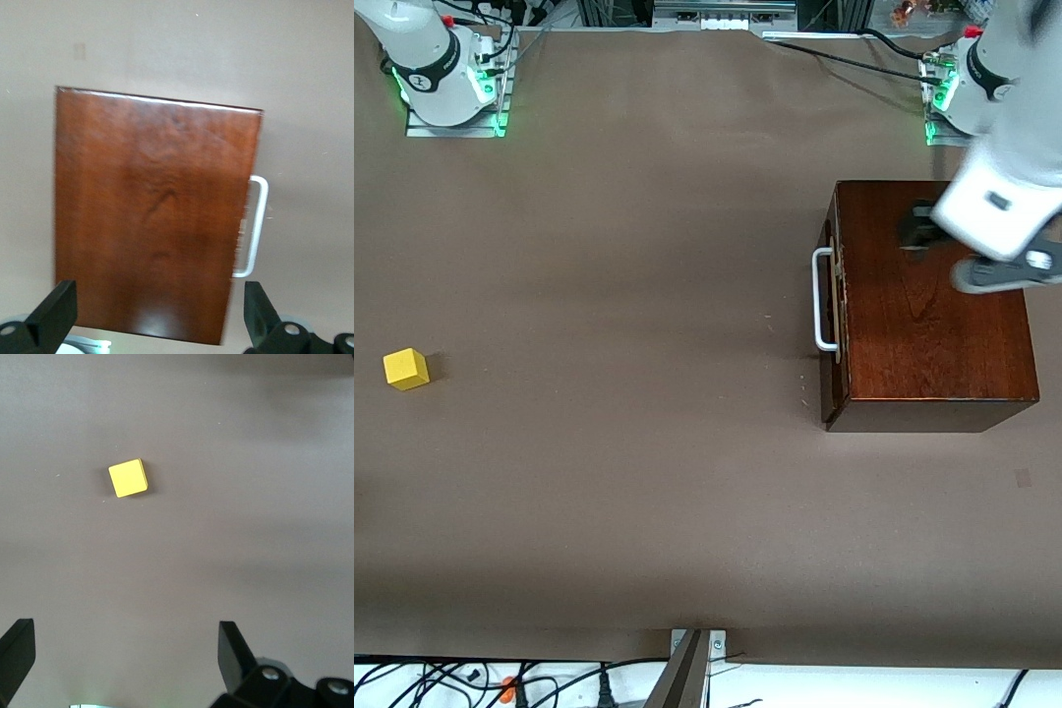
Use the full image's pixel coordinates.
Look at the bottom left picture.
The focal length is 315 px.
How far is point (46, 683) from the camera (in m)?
0.642
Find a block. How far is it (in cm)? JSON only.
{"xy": [129, 477], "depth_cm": 48.8}
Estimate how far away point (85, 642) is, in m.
0.616
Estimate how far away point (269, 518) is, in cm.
54.6
